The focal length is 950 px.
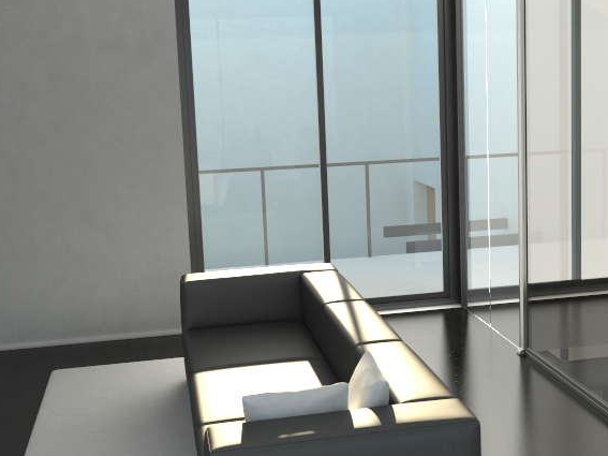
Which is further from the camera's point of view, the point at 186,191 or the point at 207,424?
the point at 186,191

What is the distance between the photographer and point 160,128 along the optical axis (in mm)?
6626

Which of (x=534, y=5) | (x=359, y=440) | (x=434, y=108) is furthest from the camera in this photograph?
(x=434, y=108)

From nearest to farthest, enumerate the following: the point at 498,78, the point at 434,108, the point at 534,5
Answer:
1. the point at 534,5
2. the point at 498,78
3. the point at 434,108

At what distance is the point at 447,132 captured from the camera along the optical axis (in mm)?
7054

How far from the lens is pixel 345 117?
273 inches

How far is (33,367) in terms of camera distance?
6.25 metres

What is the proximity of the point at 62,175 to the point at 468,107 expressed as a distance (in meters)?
2.86

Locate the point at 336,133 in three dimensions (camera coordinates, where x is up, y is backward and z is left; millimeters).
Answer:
(692, -6950, -237)

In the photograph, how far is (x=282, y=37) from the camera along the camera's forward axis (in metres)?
6.75

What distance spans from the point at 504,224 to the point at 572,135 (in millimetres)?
1244

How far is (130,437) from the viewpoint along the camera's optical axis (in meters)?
4.96

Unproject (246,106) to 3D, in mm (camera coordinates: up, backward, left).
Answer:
(863, -6792, 409)

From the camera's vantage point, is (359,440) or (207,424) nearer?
(359,440)

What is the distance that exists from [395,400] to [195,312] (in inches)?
90.1

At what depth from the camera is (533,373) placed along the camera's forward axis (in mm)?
5588

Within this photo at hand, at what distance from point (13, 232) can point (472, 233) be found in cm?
319

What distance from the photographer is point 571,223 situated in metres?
5.13

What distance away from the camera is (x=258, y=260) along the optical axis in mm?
6989

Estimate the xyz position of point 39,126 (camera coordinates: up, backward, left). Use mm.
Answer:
(685, -6499, 1768)

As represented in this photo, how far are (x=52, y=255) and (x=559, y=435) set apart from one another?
3676mm

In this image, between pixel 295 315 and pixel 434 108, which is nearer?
pixel 295 315

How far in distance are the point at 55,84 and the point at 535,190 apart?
10.7 feet
